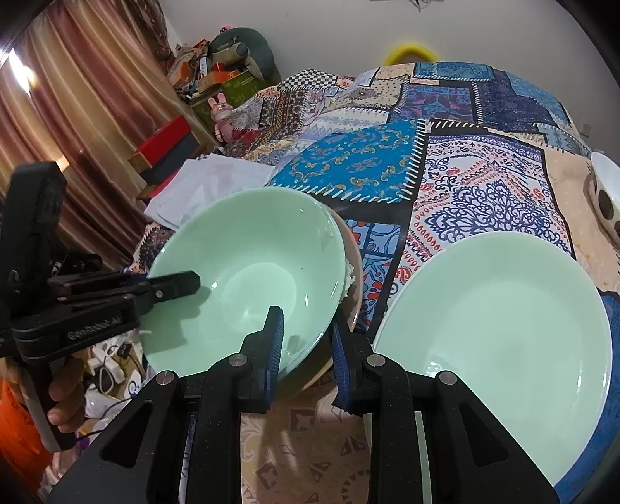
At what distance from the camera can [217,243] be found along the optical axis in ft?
0.60

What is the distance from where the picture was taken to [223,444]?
0.04 meters

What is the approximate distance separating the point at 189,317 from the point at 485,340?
0.21 metres

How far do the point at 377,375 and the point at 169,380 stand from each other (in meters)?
0.07

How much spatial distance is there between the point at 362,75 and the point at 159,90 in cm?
135.4

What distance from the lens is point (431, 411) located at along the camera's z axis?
59mm

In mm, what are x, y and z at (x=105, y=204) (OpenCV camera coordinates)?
(-1246, -341, 1098)

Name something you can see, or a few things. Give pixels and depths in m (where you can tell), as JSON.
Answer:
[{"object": "pale green bowl", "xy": [248, 279], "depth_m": 0.182}, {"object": "beige dish", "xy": [355, 264]}, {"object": "folded white cloth", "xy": [209, 182], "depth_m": 0.641}, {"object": "flat green plate", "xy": [496, 333], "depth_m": 0.111}]

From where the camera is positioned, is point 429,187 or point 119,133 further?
point 119,133

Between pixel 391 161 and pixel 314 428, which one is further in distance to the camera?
pixel 391 161

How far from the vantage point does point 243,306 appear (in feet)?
0.57

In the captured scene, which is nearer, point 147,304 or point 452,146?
point 147,304

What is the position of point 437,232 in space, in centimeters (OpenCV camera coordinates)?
(10.8, -2.1, 17.1)

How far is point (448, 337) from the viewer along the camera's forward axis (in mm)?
123

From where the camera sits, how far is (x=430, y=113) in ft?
1.33

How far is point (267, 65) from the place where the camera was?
1170mm

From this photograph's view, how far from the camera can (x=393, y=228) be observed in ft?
0.64
